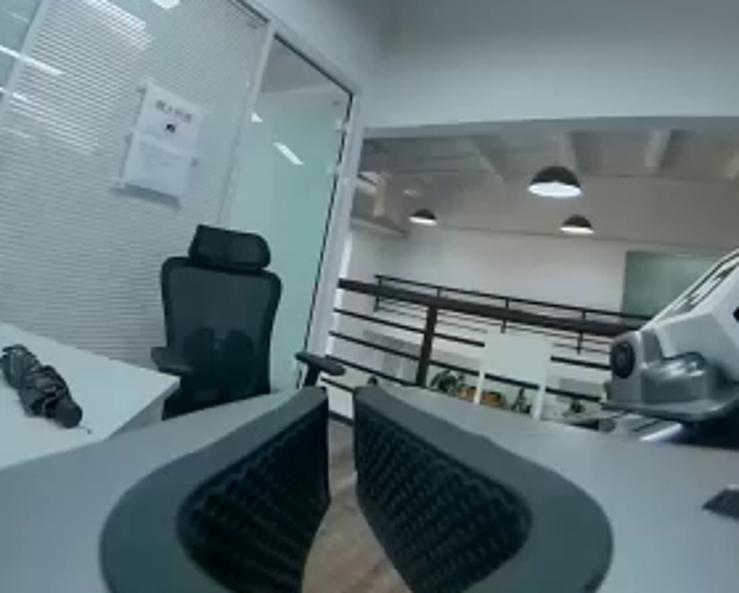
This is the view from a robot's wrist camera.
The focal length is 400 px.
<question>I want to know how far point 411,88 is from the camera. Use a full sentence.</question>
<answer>In this image, the depth of point 411,88 is roughly 251.4 centimetres.</answer>
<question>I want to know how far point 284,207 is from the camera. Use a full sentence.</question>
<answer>In this image, the depth of point 284,207 is roughly 225.4 centimetres.</answer>
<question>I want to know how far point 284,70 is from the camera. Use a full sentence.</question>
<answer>In this image, the depth of point 284,70 is roughly 196.8 centimetres.</answer>
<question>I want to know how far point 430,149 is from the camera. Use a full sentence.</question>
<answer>In this image, the depth of point 430,149 is roughly 497.7 centimetres.</answer>
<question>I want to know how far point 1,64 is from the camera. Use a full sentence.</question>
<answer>In this image, the depth of point 1,64 is roughly 86.0 centimetres.</answer>
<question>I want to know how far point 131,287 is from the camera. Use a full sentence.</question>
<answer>In this image, the depth of point 131,287 is roughly 153.5 centimetres.</answer>
